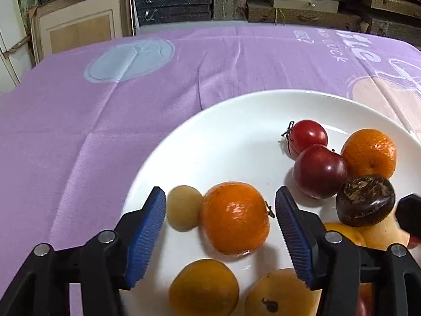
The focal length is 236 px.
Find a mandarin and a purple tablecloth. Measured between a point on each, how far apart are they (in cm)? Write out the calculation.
Mandarin: pixel (234, 217), depth ≈ 12.1 cm
Purple tablecloth: pixel (67, 138), depth ≈ 23.6 cm
Offset across the image ≈ 19.3 cm
Depth offset = 23.6 - 12.1 = 11.5 cm
Distance = sqrt(offset across the image^2 + depth offset^2) = sqrt(19.3^2 + 11.5^2) = 22.5 cm
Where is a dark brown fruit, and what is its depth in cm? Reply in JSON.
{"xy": [365, 200], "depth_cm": 11.8}
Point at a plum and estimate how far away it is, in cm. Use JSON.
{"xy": [319, 171], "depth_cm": 14.8}
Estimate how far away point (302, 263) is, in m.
0.073
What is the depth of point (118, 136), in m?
0.235
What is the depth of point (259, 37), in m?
0.402
